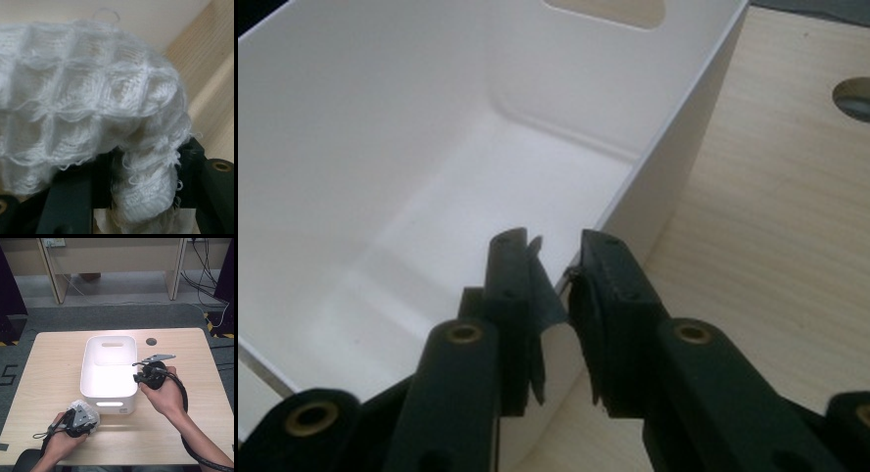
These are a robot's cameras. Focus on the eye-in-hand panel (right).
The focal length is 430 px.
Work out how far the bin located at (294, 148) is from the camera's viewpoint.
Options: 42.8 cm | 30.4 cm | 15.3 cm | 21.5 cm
21.5 cm

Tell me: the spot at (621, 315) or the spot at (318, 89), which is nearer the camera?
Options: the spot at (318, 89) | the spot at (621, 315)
the spot at (621, 315)

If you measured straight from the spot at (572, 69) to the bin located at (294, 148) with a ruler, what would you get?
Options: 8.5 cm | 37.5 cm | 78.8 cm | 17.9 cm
17.9 cm

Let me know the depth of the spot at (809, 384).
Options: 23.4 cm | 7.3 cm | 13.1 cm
23.4 cm

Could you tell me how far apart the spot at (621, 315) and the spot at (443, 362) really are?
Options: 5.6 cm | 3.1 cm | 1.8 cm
3.1 cm

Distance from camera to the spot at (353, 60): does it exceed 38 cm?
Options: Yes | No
No

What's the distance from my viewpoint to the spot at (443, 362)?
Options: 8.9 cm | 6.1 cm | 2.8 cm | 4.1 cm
6.1 cm

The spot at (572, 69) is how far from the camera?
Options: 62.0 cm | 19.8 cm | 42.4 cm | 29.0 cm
29.0 cm

